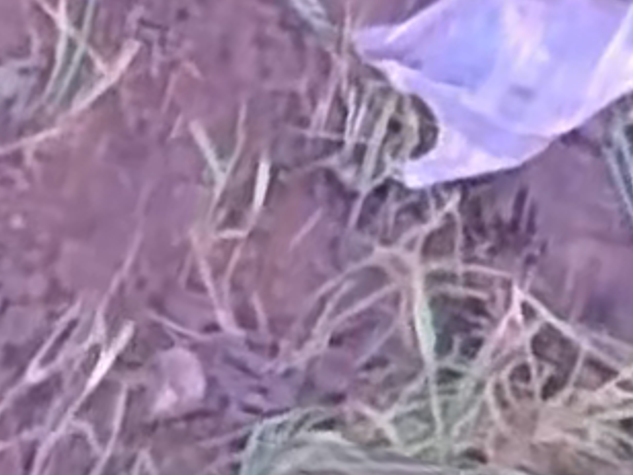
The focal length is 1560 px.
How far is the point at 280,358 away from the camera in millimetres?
1228

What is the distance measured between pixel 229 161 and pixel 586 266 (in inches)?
11.82

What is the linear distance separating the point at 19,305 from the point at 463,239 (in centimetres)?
36.0

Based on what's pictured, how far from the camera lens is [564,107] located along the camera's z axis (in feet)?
4.15

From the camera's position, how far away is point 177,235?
127.4 centimetres

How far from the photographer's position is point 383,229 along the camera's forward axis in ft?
4.13

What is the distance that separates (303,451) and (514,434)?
0.16 m

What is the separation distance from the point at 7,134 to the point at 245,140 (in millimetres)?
196

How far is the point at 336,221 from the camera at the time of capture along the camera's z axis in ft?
4.17

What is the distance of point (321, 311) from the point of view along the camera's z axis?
1247 millimetres

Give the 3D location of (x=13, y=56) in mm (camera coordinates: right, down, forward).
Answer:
(-250, -150, 1304)

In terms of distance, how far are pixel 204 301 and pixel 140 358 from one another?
0.07 m

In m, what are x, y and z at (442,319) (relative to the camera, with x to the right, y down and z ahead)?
(0.099, 0.065, 1.227)

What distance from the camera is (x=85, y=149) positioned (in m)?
1.30

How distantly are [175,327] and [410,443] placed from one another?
0.21m

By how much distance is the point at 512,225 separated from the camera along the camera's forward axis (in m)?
1.26

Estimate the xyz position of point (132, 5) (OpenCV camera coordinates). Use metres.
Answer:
(-0.154, -0.195, 1.318)

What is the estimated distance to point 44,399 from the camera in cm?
123.3
